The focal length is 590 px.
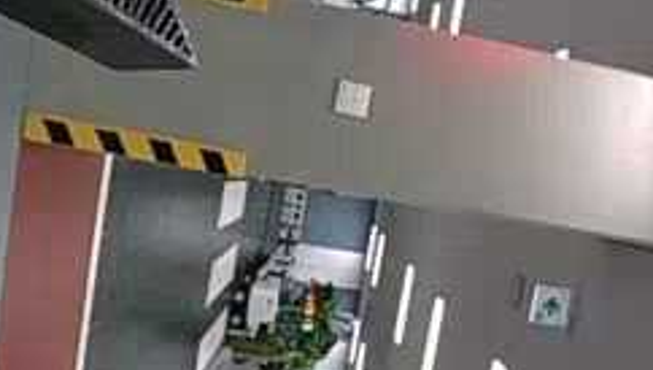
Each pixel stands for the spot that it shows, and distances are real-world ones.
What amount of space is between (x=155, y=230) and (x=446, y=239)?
3.85 meters

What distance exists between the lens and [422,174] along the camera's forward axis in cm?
228.3

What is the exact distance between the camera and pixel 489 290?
4.98 meters

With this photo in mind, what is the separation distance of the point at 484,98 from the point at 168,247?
327.8cm

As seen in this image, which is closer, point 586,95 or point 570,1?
point 586,95

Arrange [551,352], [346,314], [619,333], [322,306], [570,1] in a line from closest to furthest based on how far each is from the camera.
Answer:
1. [619,333]
2. [551,352]
3. [570,1]
4. [322,306]
5. [346,314]

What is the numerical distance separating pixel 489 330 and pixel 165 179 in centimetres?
284.1

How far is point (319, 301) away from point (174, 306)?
4.92 metres

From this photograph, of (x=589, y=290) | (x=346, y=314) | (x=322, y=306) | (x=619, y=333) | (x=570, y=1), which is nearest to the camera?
(x=619, y=333)

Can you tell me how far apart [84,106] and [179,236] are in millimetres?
2929

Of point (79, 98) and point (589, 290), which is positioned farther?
point (589, 290)

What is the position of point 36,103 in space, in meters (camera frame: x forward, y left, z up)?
(2.297, 1.035, 0.286)

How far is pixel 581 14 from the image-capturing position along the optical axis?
4.04 m

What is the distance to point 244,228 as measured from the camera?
919.5 cm

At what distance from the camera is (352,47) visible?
229.3cm

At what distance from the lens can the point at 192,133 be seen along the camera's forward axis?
2.29 m

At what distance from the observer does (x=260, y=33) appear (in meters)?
2.30

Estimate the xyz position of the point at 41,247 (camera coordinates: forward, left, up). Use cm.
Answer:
(274.8, 124.1, -28.2)

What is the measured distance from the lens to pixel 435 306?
6.78m

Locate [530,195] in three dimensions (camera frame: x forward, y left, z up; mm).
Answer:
(2278, -822, -42)

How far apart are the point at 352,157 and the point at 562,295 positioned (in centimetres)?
173.6

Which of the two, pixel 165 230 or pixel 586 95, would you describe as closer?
pixel 586 95

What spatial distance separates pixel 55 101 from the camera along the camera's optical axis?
2298mm
